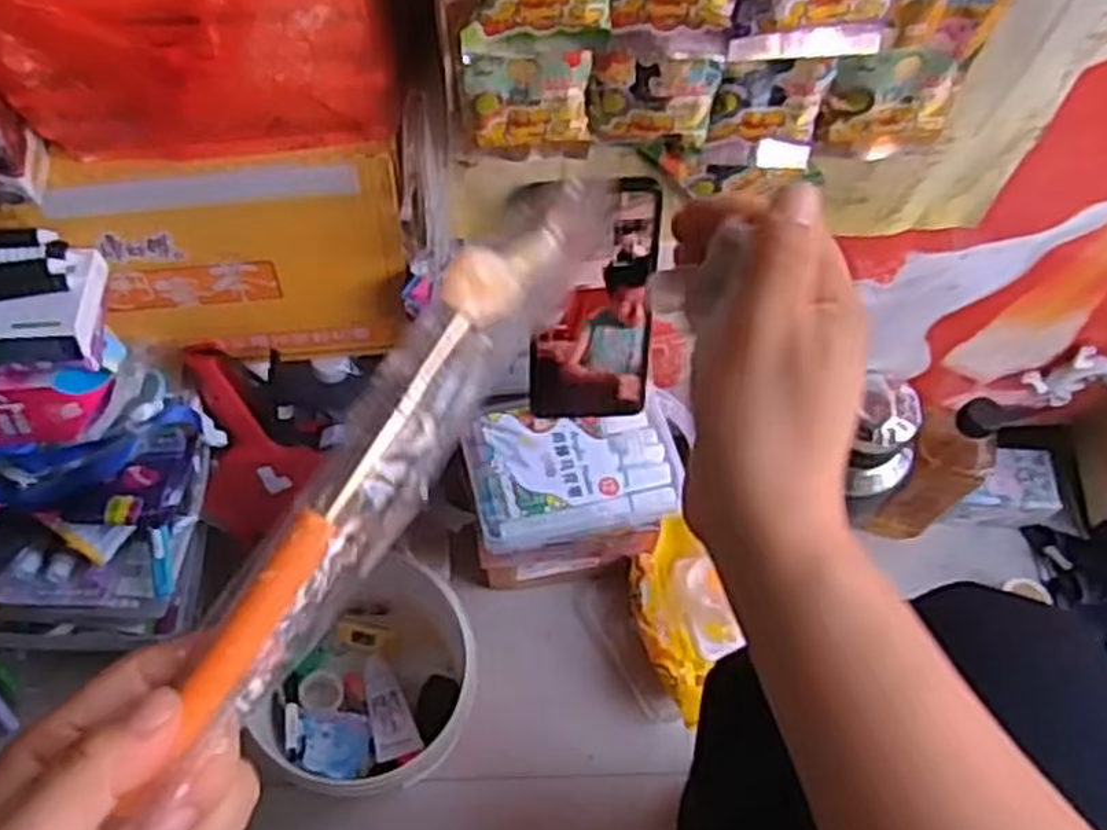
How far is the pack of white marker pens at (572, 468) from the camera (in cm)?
64.6
